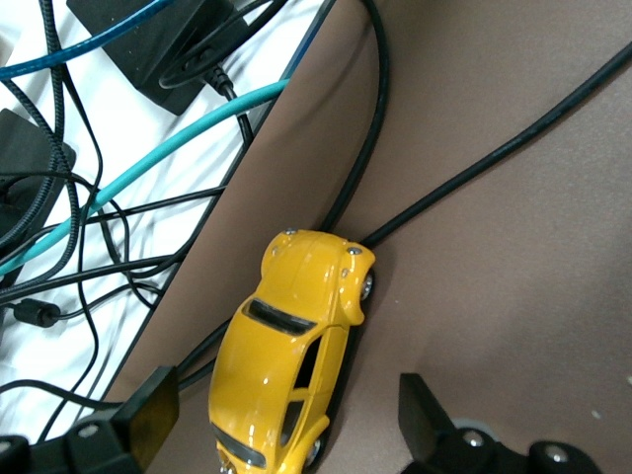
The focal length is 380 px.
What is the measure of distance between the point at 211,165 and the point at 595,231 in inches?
8.15

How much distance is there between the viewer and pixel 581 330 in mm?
129

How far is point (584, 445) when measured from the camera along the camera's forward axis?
0.121 metres

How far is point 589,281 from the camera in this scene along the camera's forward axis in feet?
0.429

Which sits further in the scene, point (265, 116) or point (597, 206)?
point (265, 116)

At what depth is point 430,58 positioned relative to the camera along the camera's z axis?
18.1 centimetres

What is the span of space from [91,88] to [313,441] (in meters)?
0.358

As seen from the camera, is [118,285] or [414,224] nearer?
[414,224]

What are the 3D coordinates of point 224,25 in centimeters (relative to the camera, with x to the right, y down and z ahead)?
(-6.0, -13.7, 24.3)

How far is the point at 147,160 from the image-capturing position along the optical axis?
0.735 ft

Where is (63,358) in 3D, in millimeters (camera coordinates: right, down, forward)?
(-181, 85, 268)

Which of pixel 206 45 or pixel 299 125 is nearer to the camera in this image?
pixel 299 125

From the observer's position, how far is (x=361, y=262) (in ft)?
0.493

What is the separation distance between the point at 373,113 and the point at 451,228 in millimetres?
71

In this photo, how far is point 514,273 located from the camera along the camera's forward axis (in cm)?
14.3

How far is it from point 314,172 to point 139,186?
0.150 metres

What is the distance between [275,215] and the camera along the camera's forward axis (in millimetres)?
201

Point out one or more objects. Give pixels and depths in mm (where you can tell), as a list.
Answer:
- car [286, 355]: 136 mm
- teal cable [148, 163]
- black cable [494, 163]
